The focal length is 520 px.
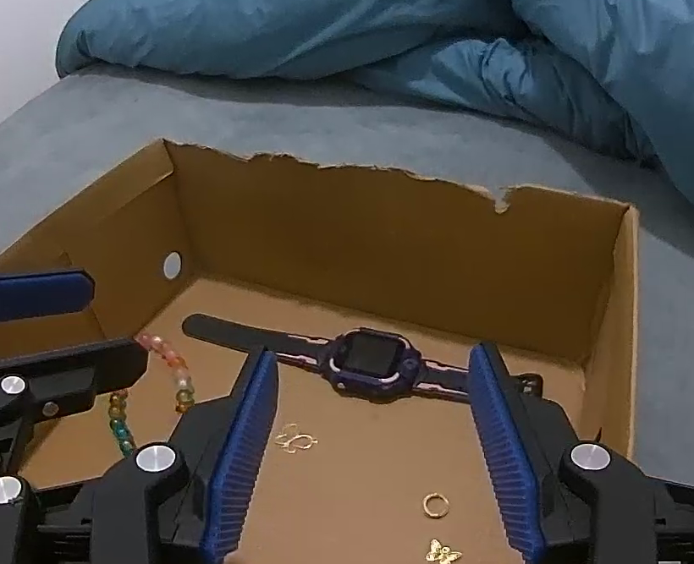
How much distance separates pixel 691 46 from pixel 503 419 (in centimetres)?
32.7

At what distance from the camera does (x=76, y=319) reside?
295 millimetres

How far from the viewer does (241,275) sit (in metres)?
0.375

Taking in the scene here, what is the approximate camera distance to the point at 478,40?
1.821 ft

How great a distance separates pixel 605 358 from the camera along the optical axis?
212 millimetres

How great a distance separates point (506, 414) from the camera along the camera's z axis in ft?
0.307

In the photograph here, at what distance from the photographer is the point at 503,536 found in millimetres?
218

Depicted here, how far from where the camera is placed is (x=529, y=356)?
0.297 m

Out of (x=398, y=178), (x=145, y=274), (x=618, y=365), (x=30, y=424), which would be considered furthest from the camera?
(x=145, y=274)

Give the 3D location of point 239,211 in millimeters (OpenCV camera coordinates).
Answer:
(-70, -45, 336)

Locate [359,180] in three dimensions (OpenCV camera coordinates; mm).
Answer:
(7, -55, 281)

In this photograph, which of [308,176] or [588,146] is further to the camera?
[588,146]

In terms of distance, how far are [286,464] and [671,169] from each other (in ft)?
1.166

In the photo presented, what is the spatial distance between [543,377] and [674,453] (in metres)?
0.090

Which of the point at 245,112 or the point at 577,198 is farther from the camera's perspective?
the point at 245,112

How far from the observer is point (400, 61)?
1.952ft

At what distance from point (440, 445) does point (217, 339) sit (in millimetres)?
157

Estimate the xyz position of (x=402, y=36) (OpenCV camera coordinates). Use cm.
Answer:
(6.3, -28.8, 56.7)

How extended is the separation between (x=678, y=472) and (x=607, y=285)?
0.112m

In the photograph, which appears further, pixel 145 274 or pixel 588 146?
pixel 588 146

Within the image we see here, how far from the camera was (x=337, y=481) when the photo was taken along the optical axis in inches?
9.95

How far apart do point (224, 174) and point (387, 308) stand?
0.133 meters

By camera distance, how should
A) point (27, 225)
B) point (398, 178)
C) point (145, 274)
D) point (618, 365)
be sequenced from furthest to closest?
point (27, 225) → point (145, 274) → point (398, 178) → point (618, 365)
